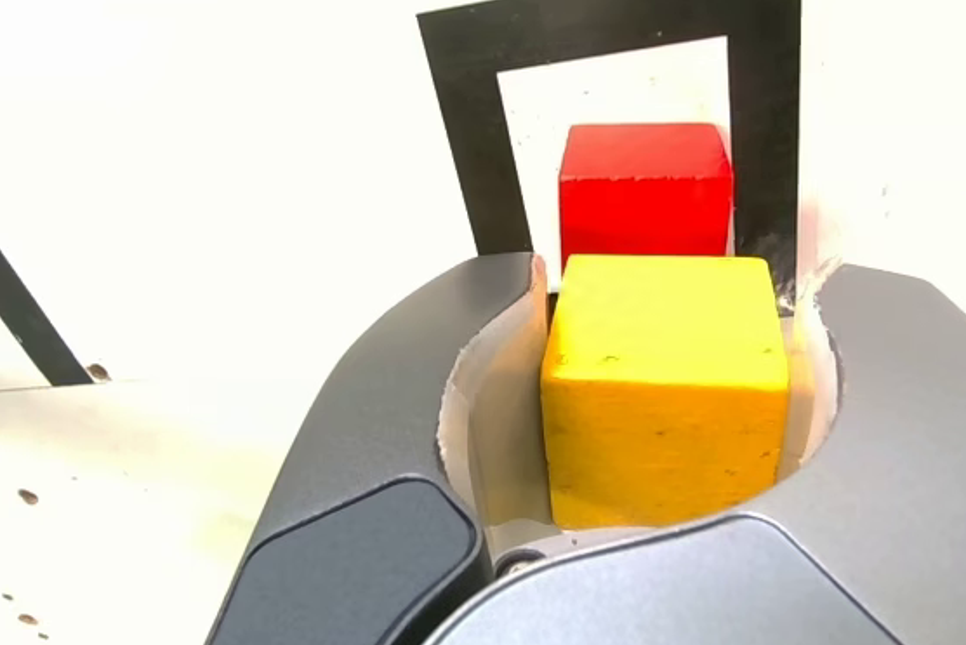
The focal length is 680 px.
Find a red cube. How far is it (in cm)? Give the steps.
Position in the image: (641, 193)
Endpoints: (560, 196), (732, 191)
Size in the image = sqrt((732 - 560)**2 + (196 - 191)**2) = 172 px
Physical size ~ 4.0 cm
Distance = focal length * physical size / size in the image = 680 * 4.0 / 172 = 15.8 cm
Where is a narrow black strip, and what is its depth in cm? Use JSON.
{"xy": [33, 322], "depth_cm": 25.4}
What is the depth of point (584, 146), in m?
0.18
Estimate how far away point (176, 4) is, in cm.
18.4
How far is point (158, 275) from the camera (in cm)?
23.5
